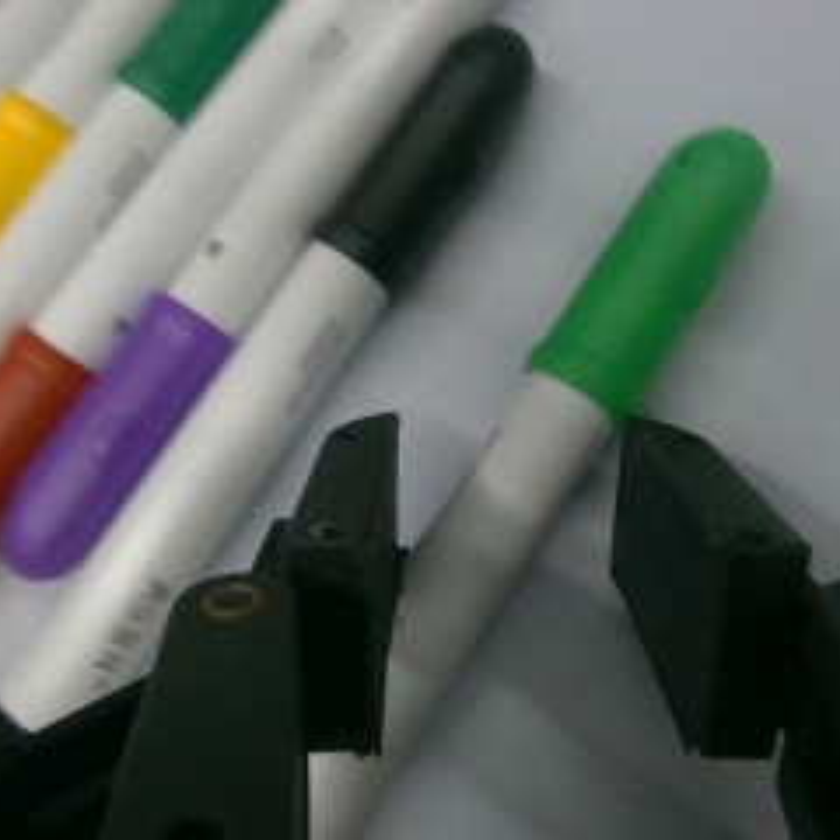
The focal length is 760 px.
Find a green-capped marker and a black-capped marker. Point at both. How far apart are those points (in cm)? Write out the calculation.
Green-capped marker: pixel (645, 285), depth ~ 10.9 cm
Black-capped marker: pixel (428, 148), depth ~ 11.7 cm
Difference across the image ~ 3.8 cm
Depth difference = 11.7 - 10.9 = 0.8 cm
Total distance = sqrt(difference across the image**2 + depth difference**2) = sqrt(3.8**2 + 0.8**2) = 3.9 cm
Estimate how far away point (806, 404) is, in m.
0.112
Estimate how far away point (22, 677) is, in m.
0.108
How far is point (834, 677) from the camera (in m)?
0.061
